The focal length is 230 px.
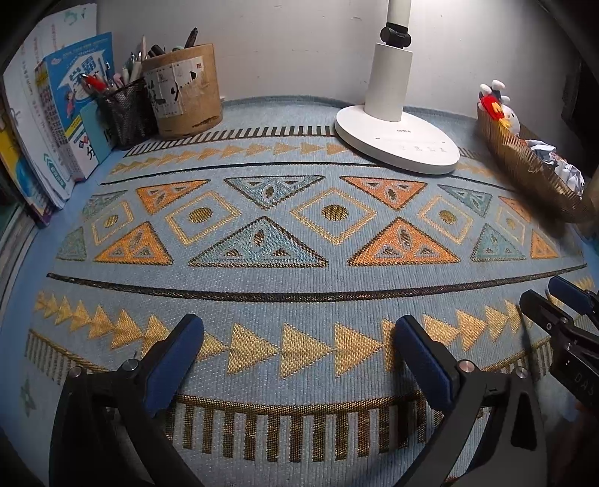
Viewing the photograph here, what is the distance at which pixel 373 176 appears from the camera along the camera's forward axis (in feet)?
0.630

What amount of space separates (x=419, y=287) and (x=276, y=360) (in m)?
0.095

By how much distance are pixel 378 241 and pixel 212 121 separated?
25.7 cm

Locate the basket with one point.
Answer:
(524, 165)

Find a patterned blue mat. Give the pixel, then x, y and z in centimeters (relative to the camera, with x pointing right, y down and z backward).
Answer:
(299, 239), at (0.2, -0.7, -15.0)

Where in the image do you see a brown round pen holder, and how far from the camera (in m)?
(184, 94), 0.202 m

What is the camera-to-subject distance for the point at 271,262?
0.139 metres

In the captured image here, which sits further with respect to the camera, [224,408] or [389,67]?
[389,67]

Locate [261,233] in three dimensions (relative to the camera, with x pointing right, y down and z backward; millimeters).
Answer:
(-24, -11, -152)

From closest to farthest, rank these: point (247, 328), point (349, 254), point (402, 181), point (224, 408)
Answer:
point (224, 408)
point (247, 328)
point (349, 254)
point (402, 181)

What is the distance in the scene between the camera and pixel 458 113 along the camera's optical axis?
10.88 inches

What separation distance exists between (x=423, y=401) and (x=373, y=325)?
0.053 meters

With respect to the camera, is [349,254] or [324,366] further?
[349,254]

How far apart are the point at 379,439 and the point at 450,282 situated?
107mm

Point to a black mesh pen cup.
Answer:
[125, 107]

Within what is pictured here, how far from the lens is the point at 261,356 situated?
4.15 inches

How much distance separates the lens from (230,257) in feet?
0.462

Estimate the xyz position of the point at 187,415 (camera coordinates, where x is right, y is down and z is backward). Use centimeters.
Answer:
(-5.5, 8.3, -8.3)

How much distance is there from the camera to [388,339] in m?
0.109

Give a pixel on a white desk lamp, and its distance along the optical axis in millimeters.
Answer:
(397,138), 209 millimeters

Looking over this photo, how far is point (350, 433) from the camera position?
0.081 m

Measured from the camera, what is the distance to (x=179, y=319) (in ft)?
0.378
